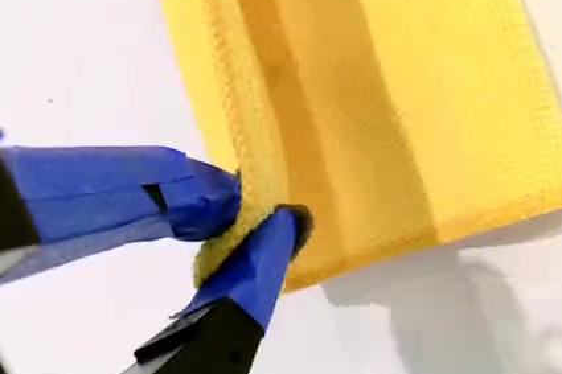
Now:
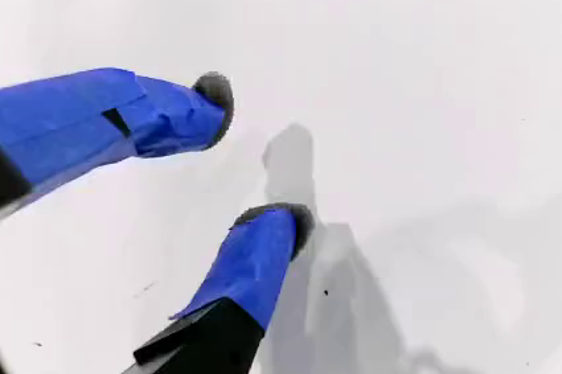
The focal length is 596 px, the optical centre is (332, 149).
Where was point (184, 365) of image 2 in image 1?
on the gripper
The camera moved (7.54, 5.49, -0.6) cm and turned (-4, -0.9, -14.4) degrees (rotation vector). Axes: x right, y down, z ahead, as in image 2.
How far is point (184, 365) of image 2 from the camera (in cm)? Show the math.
Same point in image 1: it moves with the camera, so can't triangulate
Depth by eye ≈ 8.7 cm
